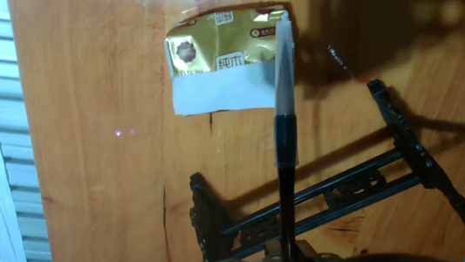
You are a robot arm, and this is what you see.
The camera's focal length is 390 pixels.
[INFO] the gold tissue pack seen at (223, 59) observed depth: 380 mm.
